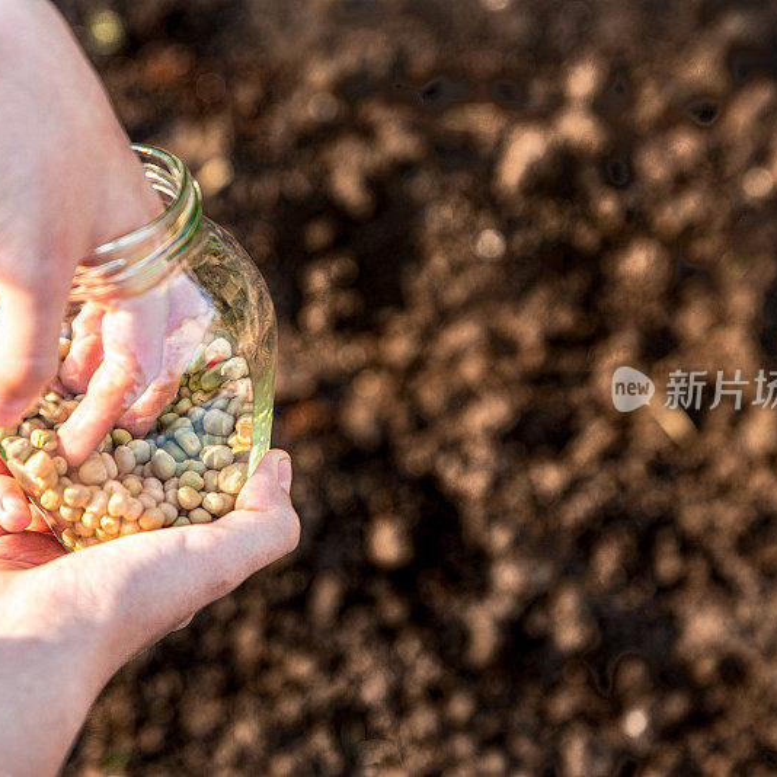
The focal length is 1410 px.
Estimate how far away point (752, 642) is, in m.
0.723
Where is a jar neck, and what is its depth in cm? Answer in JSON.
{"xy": [141, 243], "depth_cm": 45.1}
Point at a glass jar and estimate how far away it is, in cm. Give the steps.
Pixel: (170, 364)
Edge pixels: (80, 547), (197, 184)
Size in the image = √((197 - 80)² + (547 - 184)²) = 381 px
True size ≈ 13.3 cm
Depth = focal length · true size / size in the image = 1410 · 13.3 / 381 = 49.2 cm
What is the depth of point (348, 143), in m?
0.734
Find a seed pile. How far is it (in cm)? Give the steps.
Pixel: (146, 463)
Edge pixels: (29, 492), (250, 422)
Size in the image = √((250 - 29)² + (492 - 422)²) = 232 px
True size ≈ 8.1 cm
Depth = focal length · true size / size in the image = 1410 · 8.1 / 232 = 49.2 cm
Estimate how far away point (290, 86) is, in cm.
73.8
